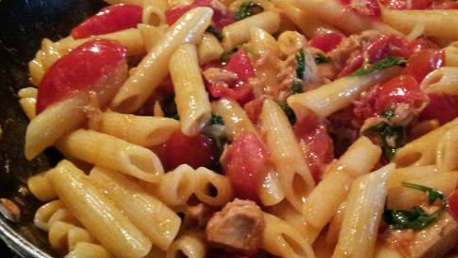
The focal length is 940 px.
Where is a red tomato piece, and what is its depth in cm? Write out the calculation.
Position in the image: (80, 70)
Edge pixels: (36, 102), (123, 45)
Apparent span = √((123 − 36)² + (102 − 45)²) = 104 px
True span ≈ 3.7 cm
Depth = focal length × true span / apparent span = 940 × 3.7 / 104 = 33.4 cm
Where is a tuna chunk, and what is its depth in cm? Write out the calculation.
Position in the image: (424, 241)
Edge pixels: (395, 249), (457, 232)
Apparent span = √((457 − 395)² + (249 − 232)²) = 64 px
True span ≈ 2.0 cm
Depth = focal length × true span / apparent span = 940 × 2.0 / 64 = 29.4 cm
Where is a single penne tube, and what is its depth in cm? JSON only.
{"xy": [356, 247], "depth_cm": 29.0}
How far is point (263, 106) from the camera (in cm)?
33.4
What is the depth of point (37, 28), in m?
0.377
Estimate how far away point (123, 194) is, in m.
0.308
